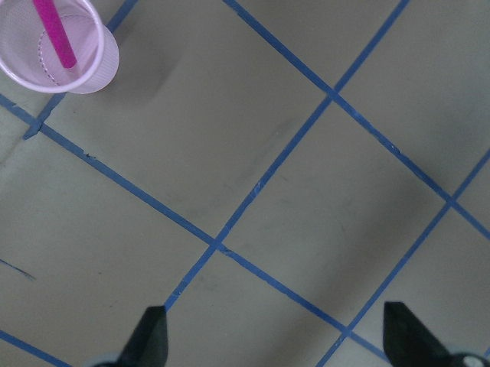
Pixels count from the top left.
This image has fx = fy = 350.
tool tip to the pink pen along axis ... 14.1 centimetres.
in-plane offset from the tool axis to the pink pen ... Left 16.5 centimetres and up 16.3 centimetres.
